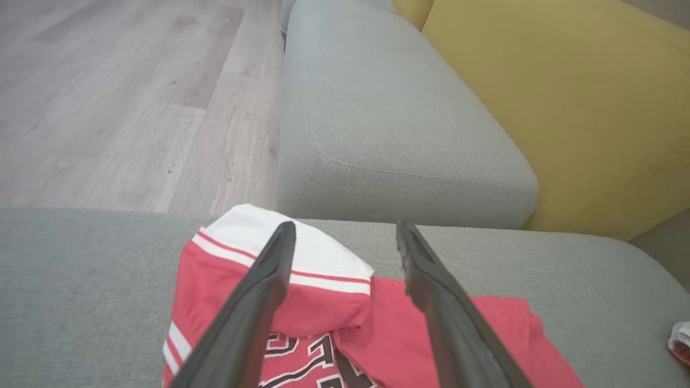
Question: Identify whichever of pixel (483,190) and pixel (581,354) lies farther from the camera.
Answer: pixel (483,190)

Question: How much distance separates the camera from pixel (494,68) in cm?
Answer: ~80.8 centimetres

Question: Depth check: which is nearer the camera, pixel (511,250) or pixel (142,324)?
Answer: pixel (142,324)

Question: Determine whether pixel (115,360) or pixel (255,362) is closer to the camera.
Answer: pixel (255,362)

